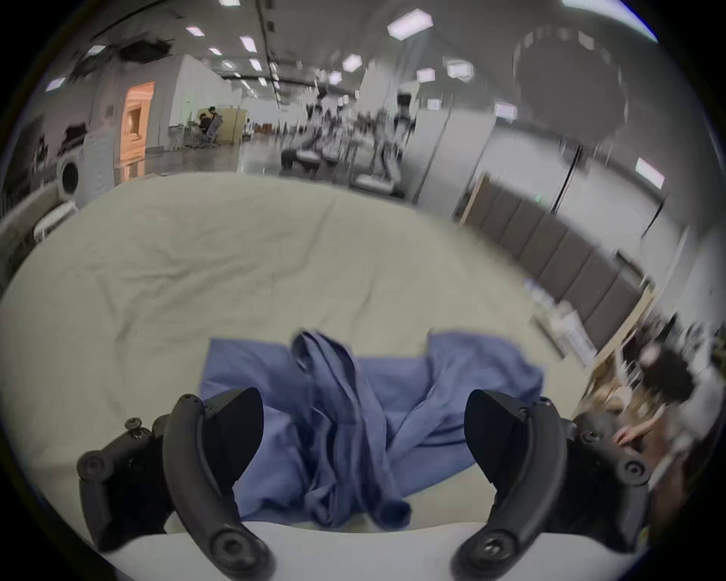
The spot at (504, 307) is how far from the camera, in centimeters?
57.4
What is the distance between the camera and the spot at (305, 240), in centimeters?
47.1
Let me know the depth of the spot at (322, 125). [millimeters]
2921
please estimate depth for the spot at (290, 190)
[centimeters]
78.6
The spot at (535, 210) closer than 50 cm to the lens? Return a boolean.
false
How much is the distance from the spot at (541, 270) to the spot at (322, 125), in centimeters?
379.9
